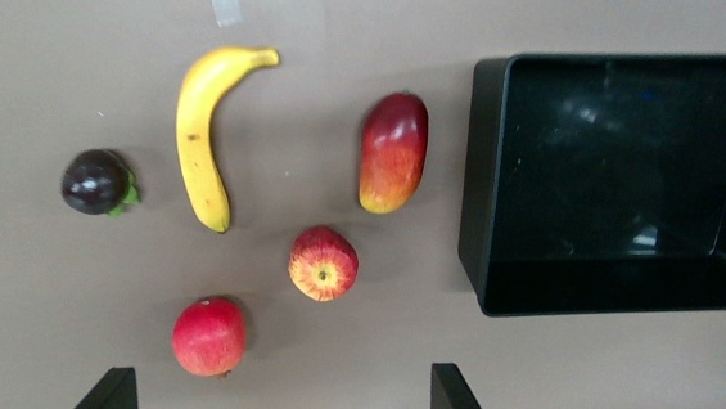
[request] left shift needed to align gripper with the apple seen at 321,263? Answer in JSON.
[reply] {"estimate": false}
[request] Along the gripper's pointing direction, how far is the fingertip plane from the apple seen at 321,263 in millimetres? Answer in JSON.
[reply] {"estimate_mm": 316}
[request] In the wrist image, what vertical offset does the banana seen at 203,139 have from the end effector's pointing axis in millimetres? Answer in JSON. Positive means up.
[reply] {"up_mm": 81}
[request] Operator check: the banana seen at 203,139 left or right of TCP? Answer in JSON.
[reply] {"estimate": "left"}
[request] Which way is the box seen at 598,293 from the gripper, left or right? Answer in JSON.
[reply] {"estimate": "right"}
